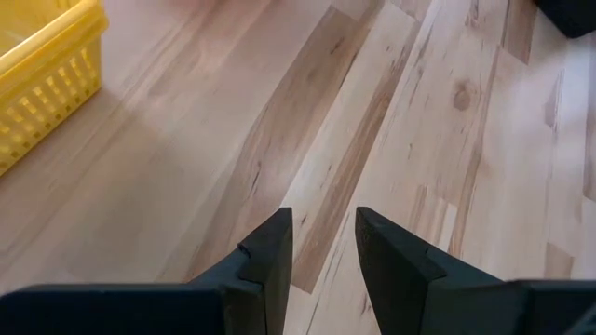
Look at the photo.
- the yellow basket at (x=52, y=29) up/down from approach axis (gripper frame): Up: 0.068 m
- side offset from the jaws to the yellow basket: Left: 0.113 m
- forward reach from fingertips to the yellow basket: 0.040 m
